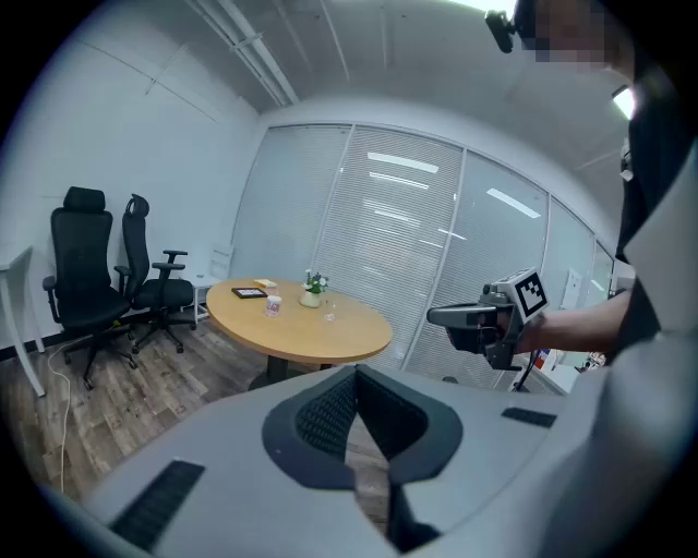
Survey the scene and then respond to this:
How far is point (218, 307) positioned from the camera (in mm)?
517

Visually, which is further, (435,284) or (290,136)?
(290,136)

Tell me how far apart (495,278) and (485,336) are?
55.30 inches

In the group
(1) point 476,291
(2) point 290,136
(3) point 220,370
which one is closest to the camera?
(3) point 220,370

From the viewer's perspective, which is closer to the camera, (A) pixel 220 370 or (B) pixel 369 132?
(A) pixel 220 370

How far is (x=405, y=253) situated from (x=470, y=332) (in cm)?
116.0

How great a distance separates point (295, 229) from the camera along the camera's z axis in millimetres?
1504

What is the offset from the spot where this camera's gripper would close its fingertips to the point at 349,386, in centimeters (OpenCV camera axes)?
(-0.9, 1.3, -1.8)

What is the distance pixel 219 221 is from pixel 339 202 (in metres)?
1.499

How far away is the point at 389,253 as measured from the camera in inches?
53.27

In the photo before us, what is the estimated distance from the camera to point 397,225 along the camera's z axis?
132.3 centimetres

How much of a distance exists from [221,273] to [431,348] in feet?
7.872

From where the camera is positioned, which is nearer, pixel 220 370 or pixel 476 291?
pixel 220 370

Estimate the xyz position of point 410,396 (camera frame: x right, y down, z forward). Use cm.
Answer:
(2.7, 5.3, 6.3)

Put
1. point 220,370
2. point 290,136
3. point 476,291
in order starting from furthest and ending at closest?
point 290,136, point 476,291, point 220,370

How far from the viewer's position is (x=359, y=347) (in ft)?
1.905

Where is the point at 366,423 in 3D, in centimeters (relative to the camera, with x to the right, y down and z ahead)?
(1.0, 9.5, 8.8)

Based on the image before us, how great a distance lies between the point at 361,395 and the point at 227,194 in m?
2.360

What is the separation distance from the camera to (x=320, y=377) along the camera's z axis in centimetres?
8.9

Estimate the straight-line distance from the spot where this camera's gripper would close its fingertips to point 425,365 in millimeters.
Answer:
1583

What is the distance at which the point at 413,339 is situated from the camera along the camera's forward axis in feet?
4.422

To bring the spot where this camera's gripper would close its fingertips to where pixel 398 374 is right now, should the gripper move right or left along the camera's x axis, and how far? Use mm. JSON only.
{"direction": "right", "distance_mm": 21}

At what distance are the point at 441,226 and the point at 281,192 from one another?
1.564 m

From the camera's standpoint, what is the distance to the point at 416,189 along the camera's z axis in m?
1.263

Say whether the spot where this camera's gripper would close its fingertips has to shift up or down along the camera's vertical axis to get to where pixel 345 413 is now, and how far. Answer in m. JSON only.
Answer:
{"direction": "down", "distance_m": 0.028}

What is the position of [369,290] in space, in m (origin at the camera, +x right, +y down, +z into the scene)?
(0.149, 0.089, 1.410)

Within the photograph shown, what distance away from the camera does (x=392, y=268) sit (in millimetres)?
1358
